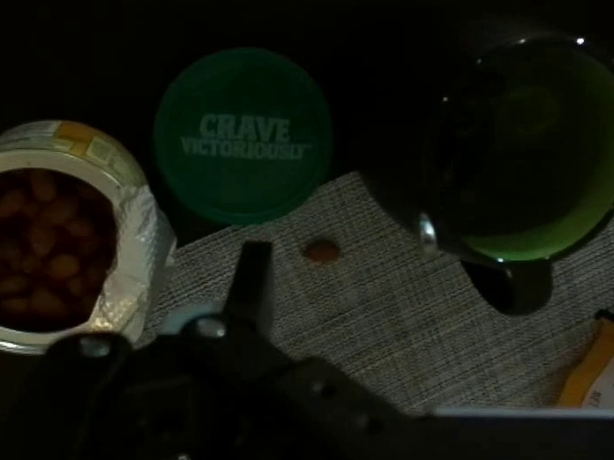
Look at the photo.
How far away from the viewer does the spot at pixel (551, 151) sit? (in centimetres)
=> Close to 27 centimetres.
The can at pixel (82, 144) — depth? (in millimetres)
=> It's roughly 264 millimetres from the lens.
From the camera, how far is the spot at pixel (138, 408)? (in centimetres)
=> It's about 11 centimetres away.
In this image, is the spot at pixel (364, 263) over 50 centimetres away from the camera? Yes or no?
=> No.
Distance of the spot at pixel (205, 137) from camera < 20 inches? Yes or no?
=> Yes.
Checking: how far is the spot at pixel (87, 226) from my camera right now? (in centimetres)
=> Approximately 28 centimetres.
